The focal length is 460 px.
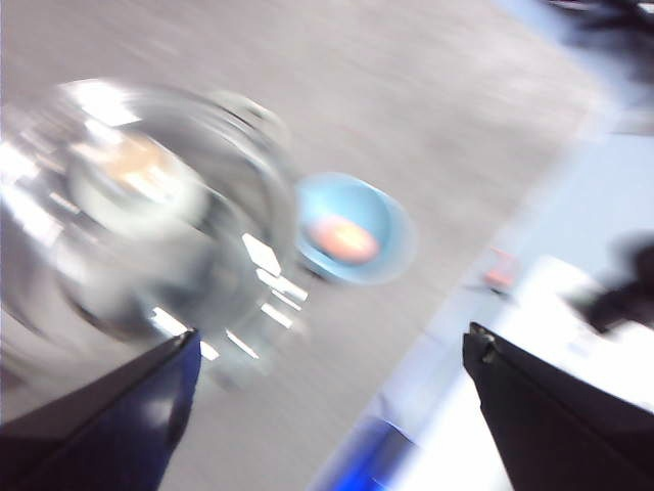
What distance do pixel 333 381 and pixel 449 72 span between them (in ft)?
1.678

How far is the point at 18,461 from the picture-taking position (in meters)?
0.065

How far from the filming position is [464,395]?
1.541 ft

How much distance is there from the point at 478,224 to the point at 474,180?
7.0 cm

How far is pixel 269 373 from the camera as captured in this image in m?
0.433

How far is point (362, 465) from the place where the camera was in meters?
0.415

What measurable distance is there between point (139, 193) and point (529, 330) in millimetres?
431

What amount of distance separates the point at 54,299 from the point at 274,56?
1.395ft

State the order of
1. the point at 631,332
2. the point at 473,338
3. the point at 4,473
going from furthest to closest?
the point at 631,332, the point at 473,338, the point at 4,473

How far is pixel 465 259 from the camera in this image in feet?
1.824

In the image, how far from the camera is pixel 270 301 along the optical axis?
0.346 m

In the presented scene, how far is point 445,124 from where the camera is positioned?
0.660 metres

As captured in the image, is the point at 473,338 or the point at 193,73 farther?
the point at 193,73

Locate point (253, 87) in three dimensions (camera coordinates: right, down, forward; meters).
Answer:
(-0.104, -0.204, 0.598)

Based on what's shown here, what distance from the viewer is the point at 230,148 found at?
40.4cm

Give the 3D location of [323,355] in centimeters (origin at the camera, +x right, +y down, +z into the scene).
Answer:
(-1.1, 10.7, 45.4)

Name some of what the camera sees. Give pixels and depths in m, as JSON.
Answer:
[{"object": "steamer", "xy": [154, 215], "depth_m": 0.300}]

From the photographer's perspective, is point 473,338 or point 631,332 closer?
point 473,338
